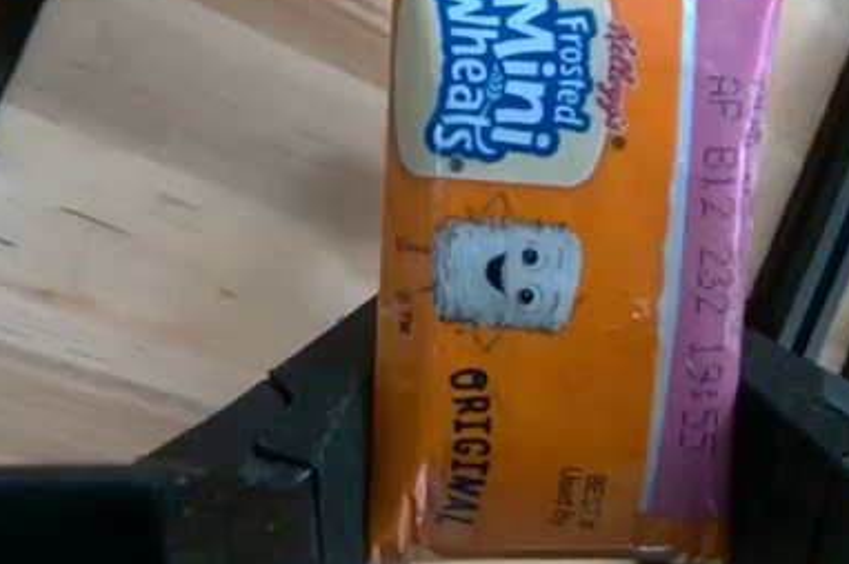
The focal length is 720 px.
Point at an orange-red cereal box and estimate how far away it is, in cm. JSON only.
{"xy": [563, 234], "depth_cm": 7.1}
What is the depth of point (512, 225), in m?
0.07
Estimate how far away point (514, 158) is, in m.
0.07
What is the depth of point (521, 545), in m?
0.07
